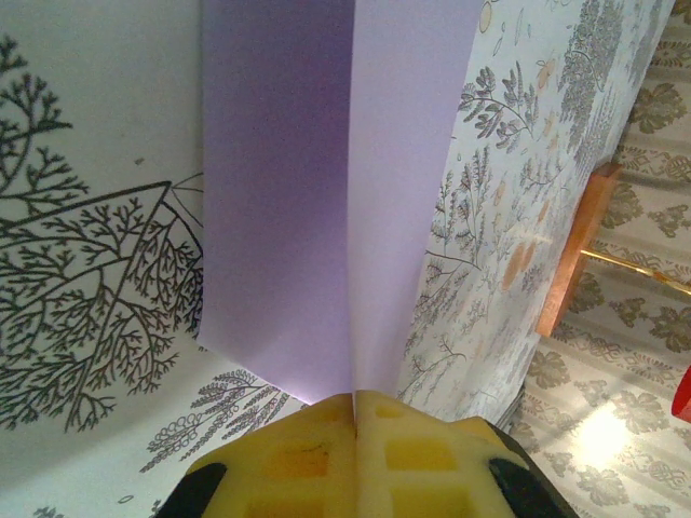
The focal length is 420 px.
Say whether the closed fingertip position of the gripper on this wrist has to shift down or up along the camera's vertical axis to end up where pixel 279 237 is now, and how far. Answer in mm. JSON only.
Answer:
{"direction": "up", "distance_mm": 38}

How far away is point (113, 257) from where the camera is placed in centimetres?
7.0

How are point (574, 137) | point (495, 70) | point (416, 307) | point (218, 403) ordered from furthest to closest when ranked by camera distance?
point (574, 137), point (416, 307), point (495, 70), point (218, 403)

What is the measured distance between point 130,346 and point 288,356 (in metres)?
0.03

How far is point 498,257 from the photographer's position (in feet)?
0.89

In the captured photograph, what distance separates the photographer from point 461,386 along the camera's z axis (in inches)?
12.59

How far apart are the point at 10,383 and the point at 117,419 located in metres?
0.02

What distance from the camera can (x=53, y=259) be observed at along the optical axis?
63 mm

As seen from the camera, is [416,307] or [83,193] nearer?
[83,193]

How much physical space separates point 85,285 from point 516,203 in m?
0.24

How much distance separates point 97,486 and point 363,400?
0.186 feet

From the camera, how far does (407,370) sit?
20.8 cm

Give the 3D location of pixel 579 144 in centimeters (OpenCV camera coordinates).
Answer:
(19.5, -9.8, 35.3)

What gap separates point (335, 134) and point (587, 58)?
0.28 meters

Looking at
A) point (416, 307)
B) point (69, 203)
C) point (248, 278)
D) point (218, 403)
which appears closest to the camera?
point (69, 203)

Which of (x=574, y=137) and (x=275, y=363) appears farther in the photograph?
(x=574, y=137)

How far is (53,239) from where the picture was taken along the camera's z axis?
0.204 ft

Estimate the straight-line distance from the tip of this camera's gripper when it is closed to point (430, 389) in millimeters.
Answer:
171

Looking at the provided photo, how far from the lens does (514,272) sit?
32.5cm

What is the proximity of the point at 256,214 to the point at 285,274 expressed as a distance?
0.043 feet

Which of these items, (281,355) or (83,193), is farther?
(281,355)

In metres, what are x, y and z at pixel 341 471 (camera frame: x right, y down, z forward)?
(-0.001, 0.031, 0.061)

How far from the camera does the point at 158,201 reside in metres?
0.07

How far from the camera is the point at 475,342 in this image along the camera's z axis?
0.30 metres

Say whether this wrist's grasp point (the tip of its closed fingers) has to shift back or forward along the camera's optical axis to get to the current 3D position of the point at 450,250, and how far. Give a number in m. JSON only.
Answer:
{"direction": "forward", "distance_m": 0.103}

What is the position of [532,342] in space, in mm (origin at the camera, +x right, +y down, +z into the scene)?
(255, 115, 581)

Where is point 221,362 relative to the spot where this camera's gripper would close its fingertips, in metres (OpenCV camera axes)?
(-0.032, -0.010, 0.007)
